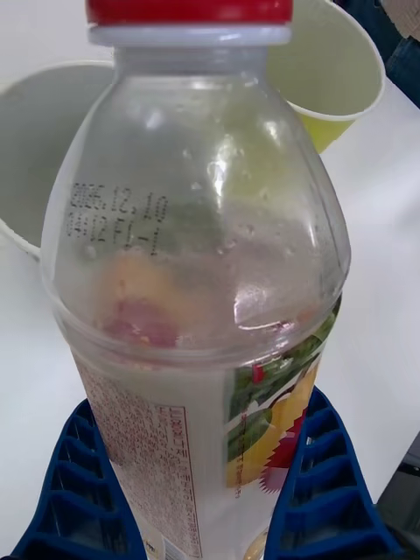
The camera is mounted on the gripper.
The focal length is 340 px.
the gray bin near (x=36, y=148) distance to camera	33.5 centimeters
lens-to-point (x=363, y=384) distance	52.5 centimeters
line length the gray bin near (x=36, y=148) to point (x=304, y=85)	38.0 centimeters
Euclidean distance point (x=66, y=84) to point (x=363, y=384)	54.3 centimeters
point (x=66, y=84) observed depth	31.1 centimeters
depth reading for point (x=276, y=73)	49.8 centimeters
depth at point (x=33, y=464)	39.2 centimeters
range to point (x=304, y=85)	49.6 centimeters
